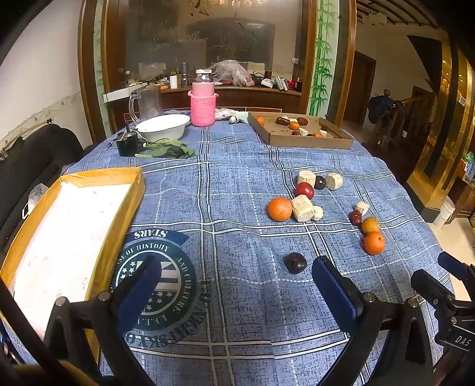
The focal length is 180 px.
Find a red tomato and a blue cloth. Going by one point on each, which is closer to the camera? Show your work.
Red tomato: at (304, 188), depth ≈ 28.2 cm
Blue cloth: at (269, 329), depth ≈ 14.6 cm
Depths: 14.6 < 28.2
Closer to the camera: blue cloth
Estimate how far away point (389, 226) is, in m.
0.25
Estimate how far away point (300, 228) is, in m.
0.25
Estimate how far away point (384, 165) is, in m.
0.39
